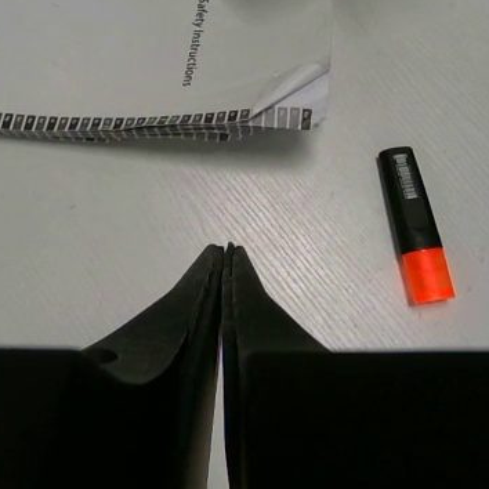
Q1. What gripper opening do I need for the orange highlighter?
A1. 27mm

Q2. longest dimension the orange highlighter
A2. 104mm

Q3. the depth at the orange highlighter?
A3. 340mm

